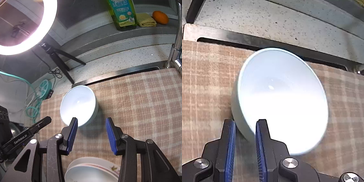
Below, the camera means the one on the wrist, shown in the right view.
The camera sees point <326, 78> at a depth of 33 centimetres.
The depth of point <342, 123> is 32 centimetres.
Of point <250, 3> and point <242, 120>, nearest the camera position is point <242, 120>.
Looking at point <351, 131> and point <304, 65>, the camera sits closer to point <304, 65>.
